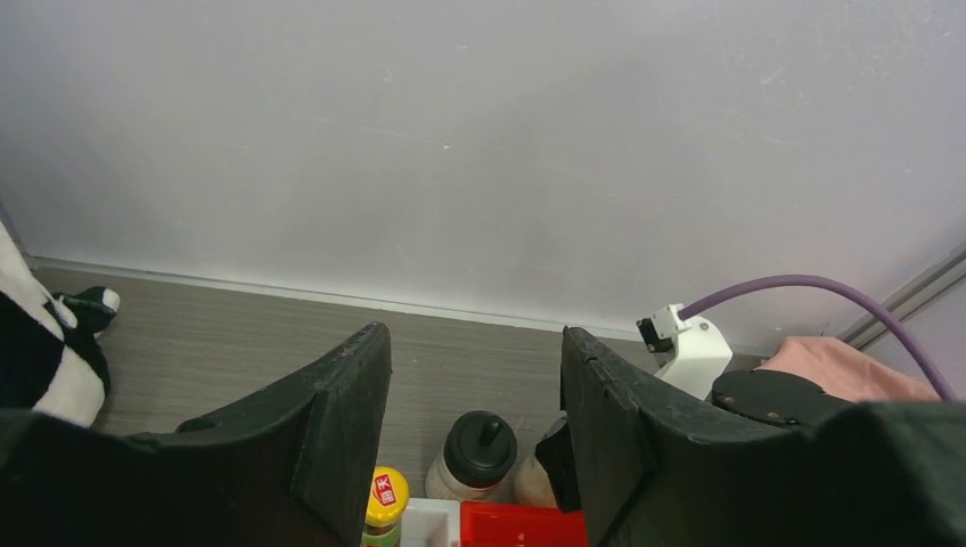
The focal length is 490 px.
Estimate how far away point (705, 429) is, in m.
0.07
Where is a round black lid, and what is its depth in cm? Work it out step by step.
Position in the image: (481, 439)
Opposite edges: (454, 424), (505, 474)
Span in the image = √((505 - 454)² + (474 - 424)²) = 71 px
True span ≈ 6.0 cm
Depth = focal length × true span / span in the image = 490 × 6.0 / 71 = 41.4 cm
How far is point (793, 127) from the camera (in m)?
0.51
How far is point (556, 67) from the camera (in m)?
0.45
